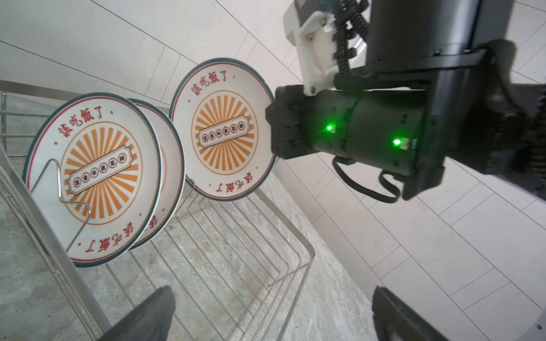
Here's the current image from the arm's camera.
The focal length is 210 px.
The 3D distance between pixel (223, 261) and pixel (357, 226) comes to fifty-three centimetres.
The depth of pixel (209, 115) is thirty-five centimetres.
In camera coordinates, pixel (139, 65) has a depth of forty-seven centimetres.
